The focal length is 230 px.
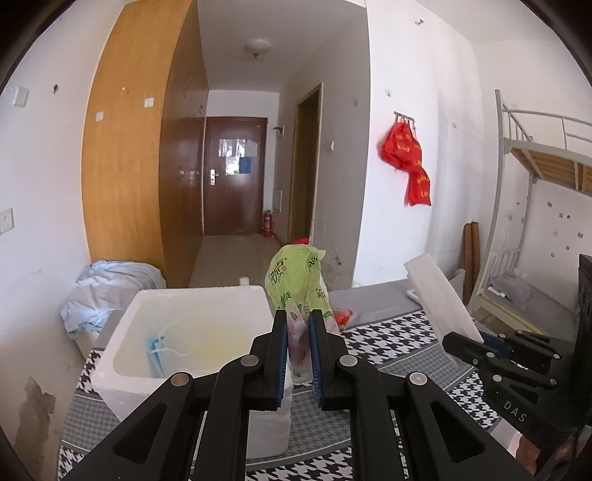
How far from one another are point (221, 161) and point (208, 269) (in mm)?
1911

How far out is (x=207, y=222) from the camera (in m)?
3.61

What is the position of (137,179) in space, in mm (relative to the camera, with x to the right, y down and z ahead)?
(-931, -453, 1025)

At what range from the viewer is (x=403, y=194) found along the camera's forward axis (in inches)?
58.42

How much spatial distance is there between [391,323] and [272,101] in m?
3.96

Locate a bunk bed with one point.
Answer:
(546, 151)

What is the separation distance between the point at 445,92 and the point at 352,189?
1.36 metres

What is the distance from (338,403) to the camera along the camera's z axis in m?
0.07

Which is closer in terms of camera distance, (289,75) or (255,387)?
(255,387)

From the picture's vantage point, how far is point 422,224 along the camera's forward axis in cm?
164.0

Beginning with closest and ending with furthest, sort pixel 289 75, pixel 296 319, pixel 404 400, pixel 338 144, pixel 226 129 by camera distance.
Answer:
pixel 404 400
pixel 296 319
pixel 338 144
pixel 289 75
pixel 226 129

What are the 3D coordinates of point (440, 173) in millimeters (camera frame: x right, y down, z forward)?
(1182, -696, 1535)

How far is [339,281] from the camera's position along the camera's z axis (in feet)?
5.87

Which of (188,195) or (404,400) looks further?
(188,195)

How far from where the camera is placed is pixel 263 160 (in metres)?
3.54

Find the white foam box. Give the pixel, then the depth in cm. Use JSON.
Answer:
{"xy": [192, 300], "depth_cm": 27.0}

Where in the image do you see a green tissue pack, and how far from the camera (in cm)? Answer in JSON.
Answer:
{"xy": [296, 281], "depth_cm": 12.4}

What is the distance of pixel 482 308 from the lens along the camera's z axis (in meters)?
1.16

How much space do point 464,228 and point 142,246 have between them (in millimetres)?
2765

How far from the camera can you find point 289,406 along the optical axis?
0.17 m
